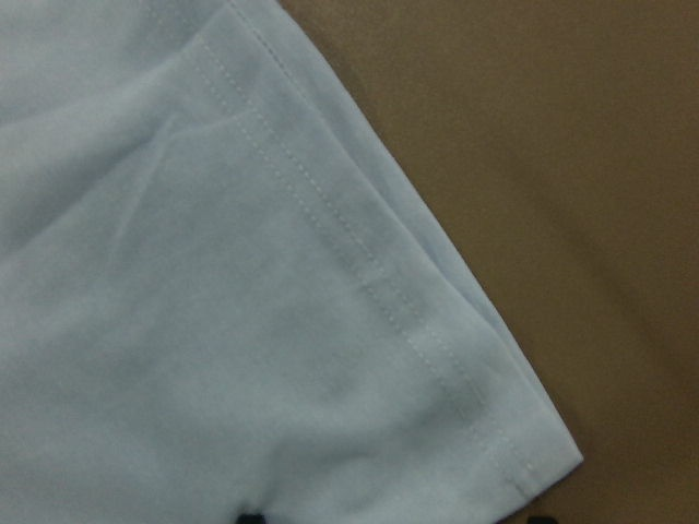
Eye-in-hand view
1. Can you tell how far point (666, 384) is from the camera? A rough figure will do.
144mm
2. Can you tell how far point (481, 165) is from the camera? A rough figure will do.
150mm
3. Can you tell how far point (330, 447) is from the camera? A rough figure will do.
143mm
4. Can you tell how far point (599, 297) is from the camera? A rough figure will do.
146mm
5. Can you tell how far point (558, 328) is from the camera? A rough figure will do.
146mm
6. Can you tell how far point (12, 265) is from the camera? A rough figure will do.
150mm
7. Estimate how far point (667, 277) lies from point (330, 447) in the physical scene. A rough figure will do.
109mm
